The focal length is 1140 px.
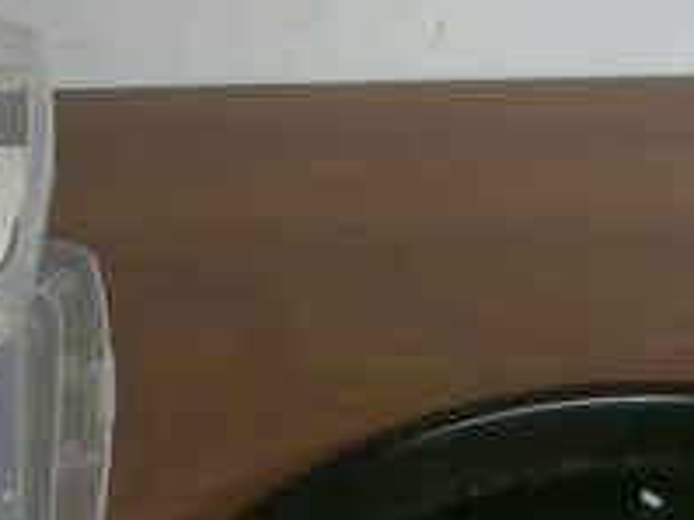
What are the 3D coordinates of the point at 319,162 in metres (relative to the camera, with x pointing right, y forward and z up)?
(-0.016, 0.553, 0.047)

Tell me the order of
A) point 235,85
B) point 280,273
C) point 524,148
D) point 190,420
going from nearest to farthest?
point 190,420
point 280,273
point 524,148
point 235,85

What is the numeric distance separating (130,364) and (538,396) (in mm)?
142

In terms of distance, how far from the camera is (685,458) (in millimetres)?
374

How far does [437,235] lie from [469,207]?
0.03 meters

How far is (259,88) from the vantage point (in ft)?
2.05

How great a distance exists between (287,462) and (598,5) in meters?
0.37

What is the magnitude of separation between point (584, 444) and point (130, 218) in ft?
0.73

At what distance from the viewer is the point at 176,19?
0.60 meters

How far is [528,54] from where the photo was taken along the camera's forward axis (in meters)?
0.65

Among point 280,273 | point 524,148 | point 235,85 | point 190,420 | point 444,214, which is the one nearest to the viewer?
point 190,420

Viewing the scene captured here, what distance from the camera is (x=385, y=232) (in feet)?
1.64

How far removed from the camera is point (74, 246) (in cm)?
46.9

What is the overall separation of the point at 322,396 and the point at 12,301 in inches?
6.47

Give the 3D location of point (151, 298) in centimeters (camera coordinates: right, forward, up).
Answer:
(-7.8, 44.4, -1.5)

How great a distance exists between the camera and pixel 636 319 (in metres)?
0.45

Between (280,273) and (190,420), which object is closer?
(190,420)

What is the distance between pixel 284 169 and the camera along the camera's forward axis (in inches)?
21.42

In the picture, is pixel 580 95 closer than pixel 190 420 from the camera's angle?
No

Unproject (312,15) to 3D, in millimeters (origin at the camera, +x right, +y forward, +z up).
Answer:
(-21, 616, 132)

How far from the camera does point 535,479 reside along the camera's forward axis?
1.195 ft

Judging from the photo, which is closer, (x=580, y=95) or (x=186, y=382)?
(x=186, y=382)

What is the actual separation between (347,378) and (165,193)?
0.503ft
